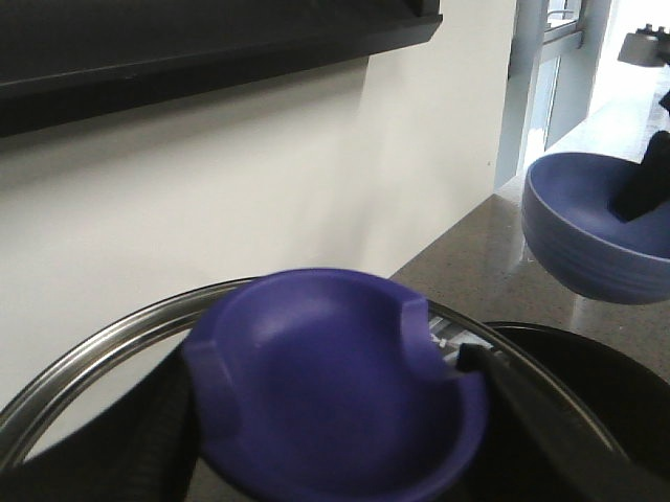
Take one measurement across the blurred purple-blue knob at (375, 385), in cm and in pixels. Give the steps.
Real span ≈ 5.2 cm
Opposite edges: (193, 385), (484, 385)
Span in pixels = 484 - 193 = 291 px
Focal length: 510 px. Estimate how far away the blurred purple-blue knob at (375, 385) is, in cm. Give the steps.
Distance = focal length × real span / span in pixels = 510 × 5.2 / 291 = 9.1 cm
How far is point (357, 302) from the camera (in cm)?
11.1
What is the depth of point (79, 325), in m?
0.331
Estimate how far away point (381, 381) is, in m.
0.099
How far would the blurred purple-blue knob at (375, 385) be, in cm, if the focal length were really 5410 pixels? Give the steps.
Distance = focal length × real span / span in pixels = 5410 × 5.2 / 291 = 96.7 cm
